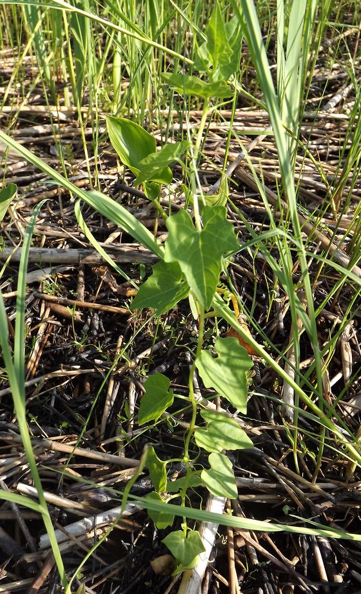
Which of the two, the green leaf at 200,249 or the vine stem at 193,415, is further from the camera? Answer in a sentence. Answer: The vine stem sits farther back.
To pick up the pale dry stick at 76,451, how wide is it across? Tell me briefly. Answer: Maybe 0.006 m.
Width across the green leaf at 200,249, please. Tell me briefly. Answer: Just about 0.050 m.
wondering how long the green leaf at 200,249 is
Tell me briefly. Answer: 0.071 m, roughly.
